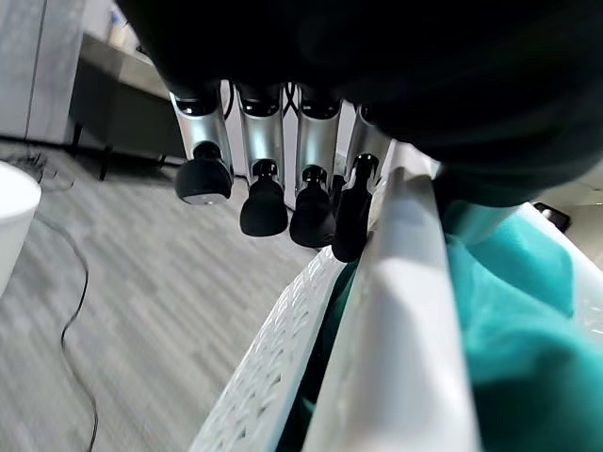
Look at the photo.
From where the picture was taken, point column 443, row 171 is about 10 cm away.
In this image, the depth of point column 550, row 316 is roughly 13 cm.
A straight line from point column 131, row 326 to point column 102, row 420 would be 43 cm long.
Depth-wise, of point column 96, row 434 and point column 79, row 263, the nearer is point column 96, row 434.
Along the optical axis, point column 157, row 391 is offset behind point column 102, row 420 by 18 cm.
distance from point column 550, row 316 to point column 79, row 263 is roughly 166 cm
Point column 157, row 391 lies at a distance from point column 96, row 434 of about 23 cm.
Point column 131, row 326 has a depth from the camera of 119 cm.
